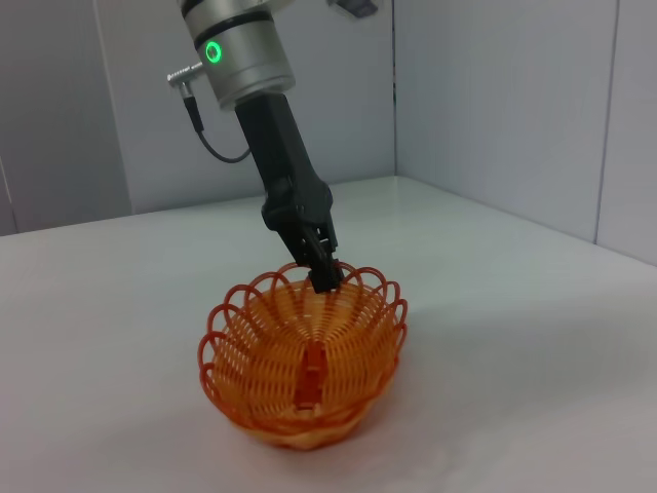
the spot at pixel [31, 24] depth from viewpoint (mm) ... 863
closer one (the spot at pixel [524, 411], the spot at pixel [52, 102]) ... spot at pixel [524, 411]
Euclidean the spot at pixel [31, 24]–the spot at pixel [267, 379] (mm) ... 727
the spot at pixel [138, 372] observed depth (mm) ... 422
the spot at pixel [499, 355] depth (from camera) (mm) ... 418
